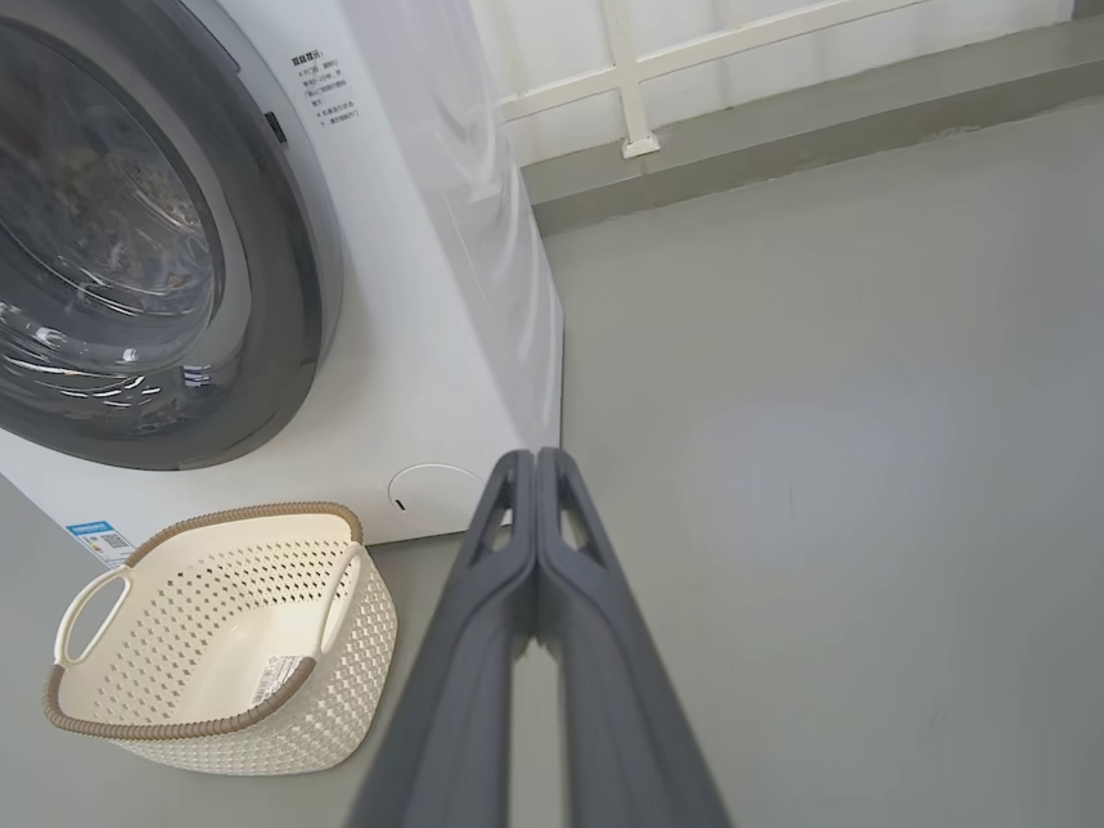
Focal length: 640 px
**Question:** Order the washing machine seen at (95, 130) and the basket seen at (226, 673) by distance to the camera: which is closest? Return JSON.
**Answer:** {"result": "washing machine"}

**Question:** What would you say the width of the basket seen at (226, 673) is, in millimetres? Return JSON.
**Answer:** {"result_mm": 301}

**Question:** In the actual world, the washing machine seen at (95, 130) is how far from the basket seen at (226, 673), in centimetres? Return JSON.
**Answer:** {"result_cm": 52.1}

